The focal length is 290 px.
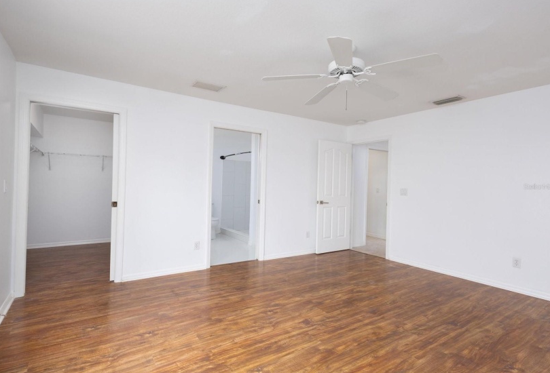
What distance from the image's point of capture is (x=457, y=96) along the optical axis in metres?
3.75

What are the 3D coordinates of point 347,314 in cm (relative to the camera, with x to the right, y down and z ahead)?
(70, 123, 280)

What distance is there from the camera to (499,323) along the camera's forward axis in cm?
267

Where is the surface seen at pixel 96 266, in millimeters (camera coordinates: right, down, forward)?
(-2546, 1151, 4180)

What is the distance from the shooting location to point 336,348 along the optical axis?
7.25 feet

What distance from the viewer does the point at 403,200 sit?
480cm

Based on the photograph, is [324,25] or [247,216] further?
[247,216]

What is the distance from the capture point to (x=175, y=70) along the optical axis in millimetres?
3138

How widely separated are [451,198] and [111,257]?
4.62 metres

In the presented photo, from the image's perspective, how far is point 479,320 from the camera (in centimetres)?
273

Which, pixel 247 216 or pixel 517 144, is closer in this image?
pixel 517 144

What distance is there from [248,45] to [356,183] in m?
4.04

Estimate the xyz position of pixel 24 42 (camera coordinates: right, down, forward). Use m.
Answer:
(-2.22, -1.28, 2.60)

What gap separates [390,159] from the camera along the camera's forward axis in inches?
197

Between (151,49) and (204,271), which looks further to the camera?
(204,271)

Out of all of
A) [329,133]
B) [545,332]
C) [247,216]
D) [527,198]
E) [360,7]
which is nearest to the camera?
[360,7]

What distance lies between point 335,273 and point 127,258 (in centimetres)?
275

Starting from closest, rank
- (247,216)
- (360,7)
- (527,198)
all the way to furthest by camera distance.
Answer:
(360,7) → (527,198) → (247,216)

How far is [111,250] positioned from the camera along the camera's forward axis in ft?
11.7

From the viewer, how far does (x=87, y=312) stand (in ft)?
8.90

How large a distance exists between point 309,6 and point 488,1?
114cm

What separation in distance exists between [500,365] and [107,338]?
2.91 meters

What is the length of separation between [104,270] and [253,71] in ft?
10.9
